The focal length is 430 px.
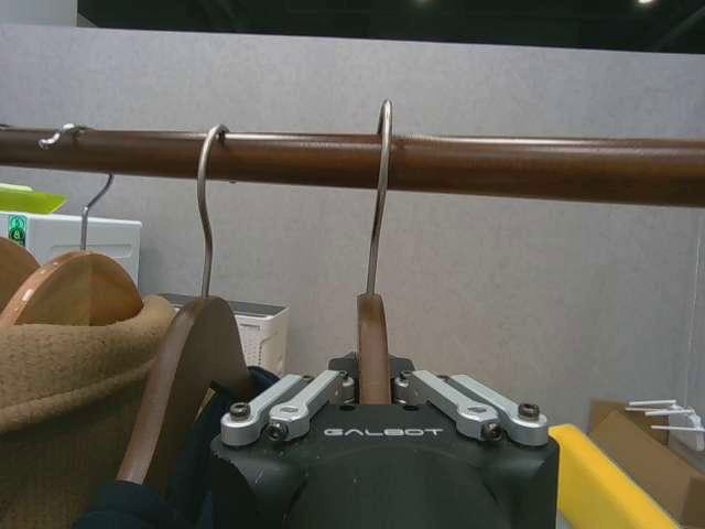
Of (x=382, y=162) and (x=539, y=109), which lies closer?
(x=382, y=162)

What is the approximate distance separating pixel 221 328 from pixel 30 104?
1.658 m

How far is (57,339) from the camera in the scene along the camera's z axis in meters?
0.200

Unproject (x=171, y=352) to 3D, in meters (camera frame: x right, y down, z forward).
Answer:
(-0.079, 0.038, 0.192)

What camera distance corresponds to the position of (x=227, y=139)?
0.209 metres

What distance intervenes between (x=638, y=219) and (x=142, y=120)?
1.667 m

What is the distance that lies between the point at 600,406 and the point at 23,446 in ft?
5.373

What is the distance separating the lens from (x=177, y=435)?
0.185 metres

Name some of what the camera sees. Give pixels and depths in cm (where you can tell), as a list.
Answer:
- wooden hanger (373, 332)
- bar (529, 165): 16.9 cm

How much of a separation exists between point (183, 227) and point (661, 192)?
153.0 centimetres

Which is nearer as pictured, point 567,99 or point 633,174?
point 633,174

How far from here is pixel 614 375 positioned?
4.690 feet

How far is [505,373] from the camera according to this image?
1468 millimetres

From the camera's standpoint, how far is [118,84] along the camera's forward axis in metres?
1.508

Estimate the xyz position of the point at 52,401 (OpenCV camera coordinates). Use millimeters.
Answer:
(-132, 60, 191)

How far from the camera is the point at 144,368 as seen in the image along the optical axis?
0.243 metres

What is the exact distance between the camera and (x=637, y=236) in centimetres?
136.9
